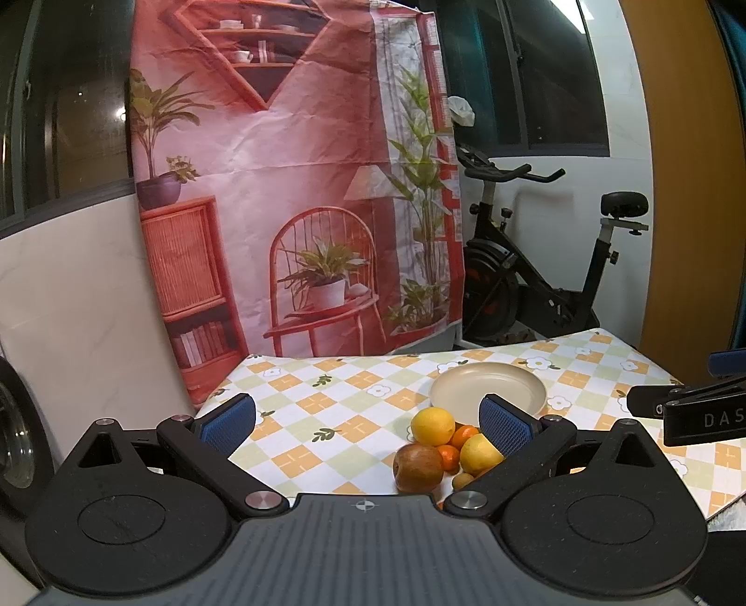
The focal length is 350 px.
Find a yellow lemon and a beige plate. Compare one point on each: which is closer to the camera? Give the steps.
Yellow lemon: at (433, 426), depth ~ 44.5 cm
Beige plate: at (459, 390), depth ~ 58.1 cm
Compare the depths: 44.5 < 58.1
Answer: yellow lemon
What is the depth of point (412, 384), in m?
0.635
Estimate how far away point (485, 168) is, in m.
1.328
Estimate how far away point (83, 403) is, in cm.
92.1
